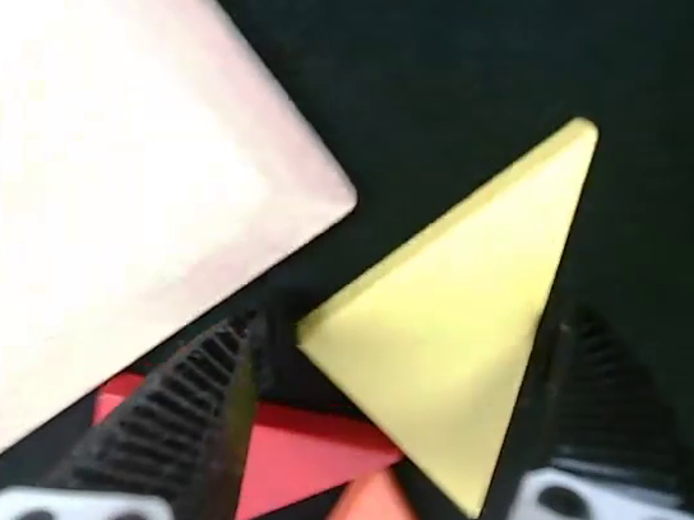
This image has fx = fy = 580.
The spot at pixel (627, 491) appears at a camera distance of 0.079 metres.
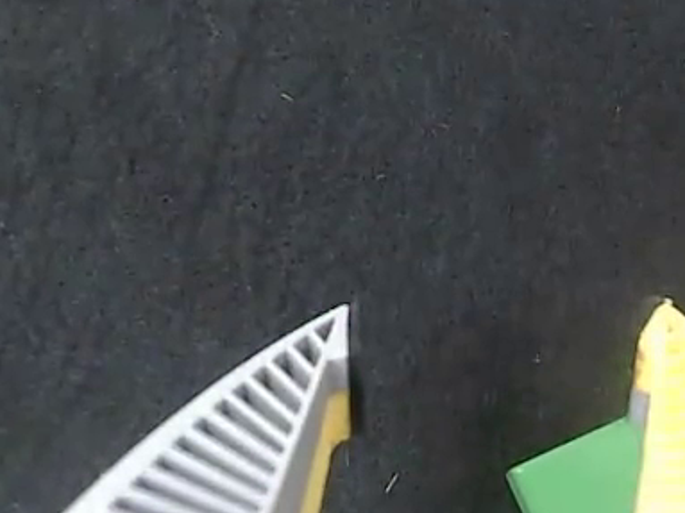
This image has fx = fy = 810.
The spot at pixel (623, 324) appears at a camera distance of 0.172 metres.
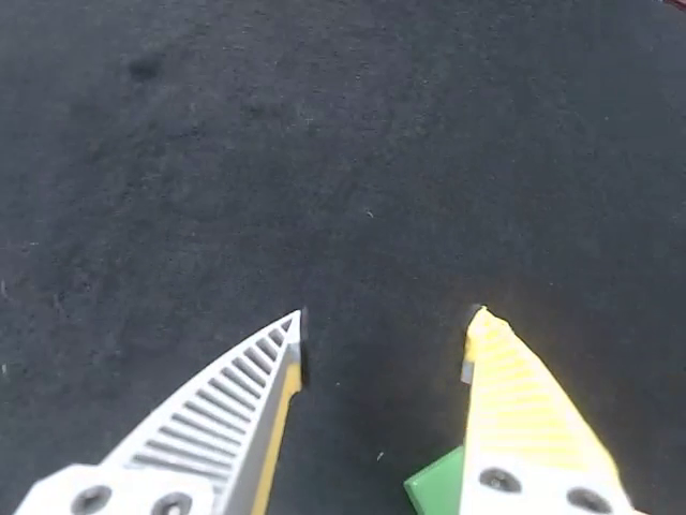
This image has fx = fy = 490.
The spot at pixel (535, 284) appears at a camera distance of 0.202 metres.
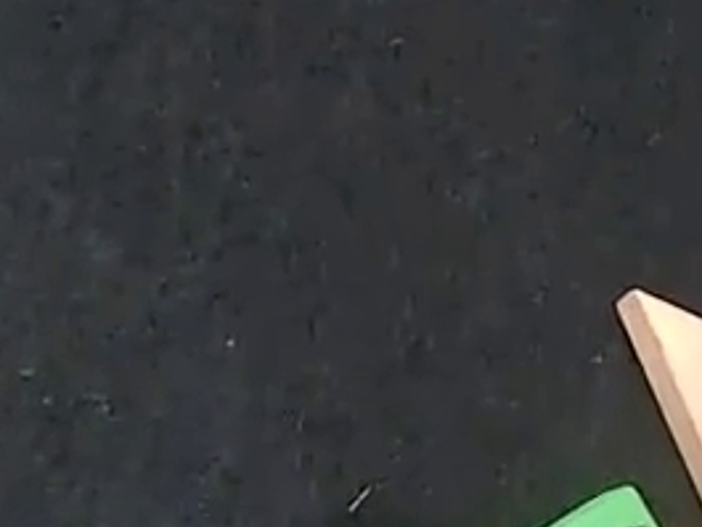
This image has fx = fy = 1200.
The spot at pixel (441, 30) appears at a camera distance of 0.182 metres.
